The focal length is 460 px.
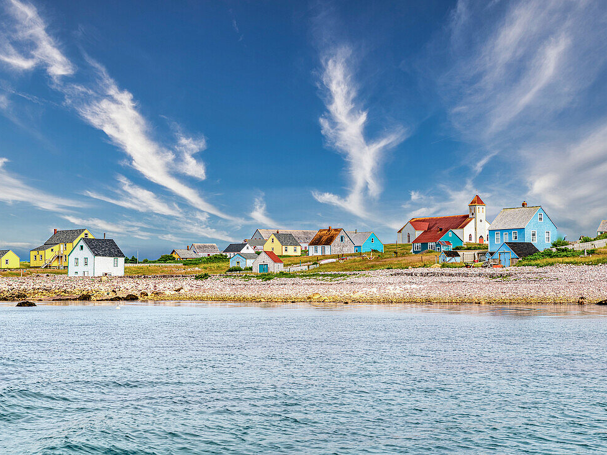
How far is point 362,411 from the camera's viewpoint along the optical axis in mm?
10654

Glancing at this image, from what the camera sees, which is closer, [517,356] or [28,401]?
[28,401]

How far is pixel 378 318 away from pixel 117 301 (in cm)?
3120

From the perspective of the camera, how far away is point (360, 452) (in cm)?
830

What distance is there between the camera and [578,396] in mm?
11599

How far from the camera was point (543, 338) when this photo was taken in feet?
64.4

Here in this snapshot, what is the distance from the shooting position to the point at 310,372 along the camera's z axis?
14364mm

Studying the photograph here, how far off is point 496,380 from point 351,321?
1377 centimetres

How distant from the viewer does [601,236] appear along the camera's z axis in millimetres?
74347

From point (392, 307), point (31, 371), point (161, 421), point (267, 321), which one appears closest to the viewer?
point (161, 421)

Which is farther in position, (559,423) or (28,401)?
(28,401)

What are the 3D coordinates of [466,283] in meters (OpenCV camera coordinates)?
(16.19, 5.58, 45.70)

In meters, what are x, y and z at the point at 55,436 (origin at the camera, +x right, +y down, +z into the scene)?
(-5.05, 4.27, 9.20)

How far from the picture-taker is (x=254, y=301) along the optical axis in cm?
4365

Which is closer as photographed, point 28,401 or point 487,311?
point 28,401

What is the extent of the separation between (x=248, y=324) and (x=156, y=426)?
55.0ft

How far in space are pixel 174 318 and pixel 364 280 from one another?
89.1ft

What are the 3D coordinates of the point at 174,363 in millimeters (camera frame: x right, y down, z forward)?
(-4506, 4751, 15834)

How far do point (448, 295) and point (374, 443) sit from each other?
33077mm

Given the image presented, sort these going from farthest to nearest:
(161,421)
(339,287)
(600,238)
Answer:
1. (600,238)
2. (339,287)
3. (161,421)

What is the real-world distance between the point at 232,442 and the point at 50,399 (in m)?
5.98

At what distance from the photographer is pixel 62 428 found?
31.7 feet

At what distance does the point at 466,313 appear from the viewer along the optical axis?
97.1 ft
